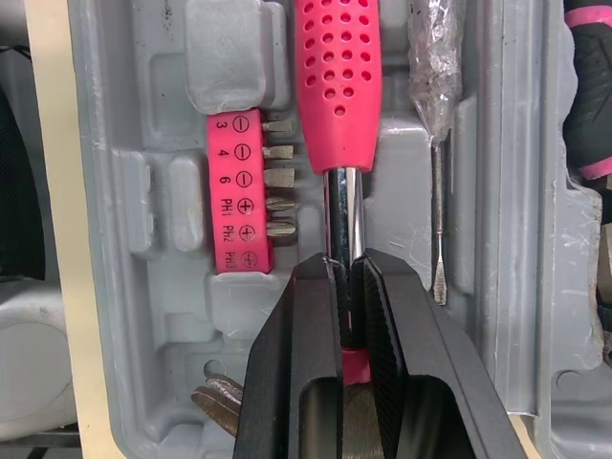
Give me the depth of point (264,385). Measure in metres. 0.060
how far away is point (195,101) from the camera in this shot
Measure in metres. 0.107
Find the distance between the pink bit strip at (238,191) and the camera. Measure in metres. 0.110
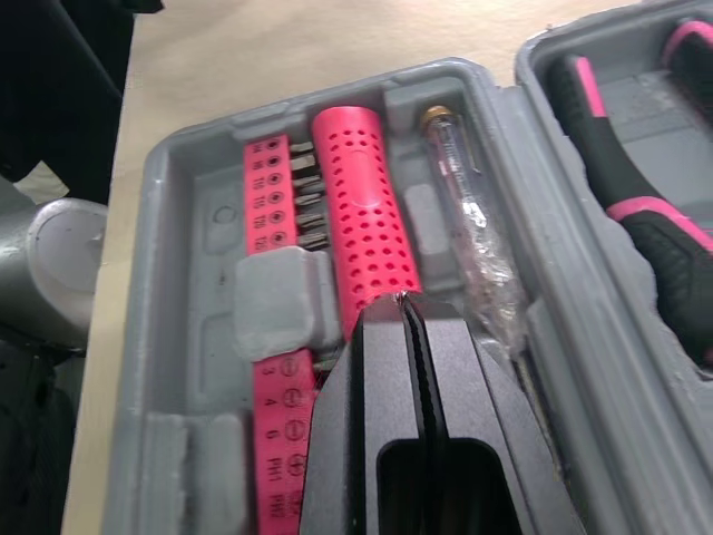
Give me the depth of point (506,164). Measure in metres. 0.128
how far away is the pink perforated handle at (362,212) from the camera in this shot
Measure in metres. 0.129
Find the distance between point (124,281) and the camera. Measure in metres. 0.153
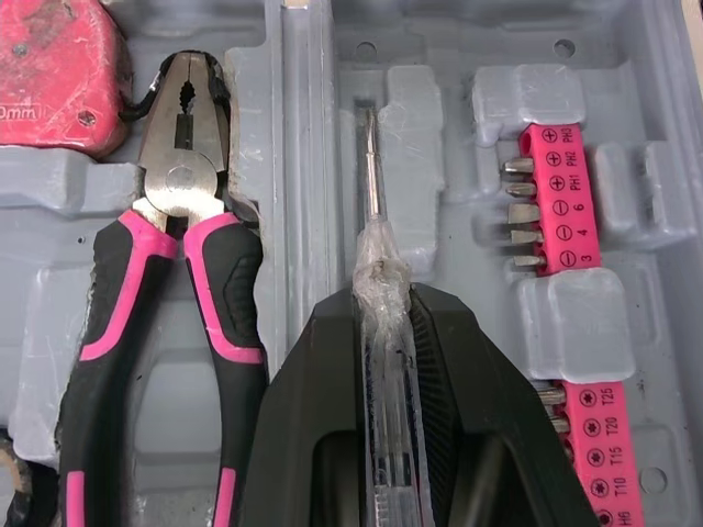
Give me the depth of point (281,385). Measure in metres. 0.068
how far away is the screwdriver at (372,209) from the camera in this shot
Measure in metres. 0.128
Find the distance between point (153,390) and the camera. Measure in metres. 0.131
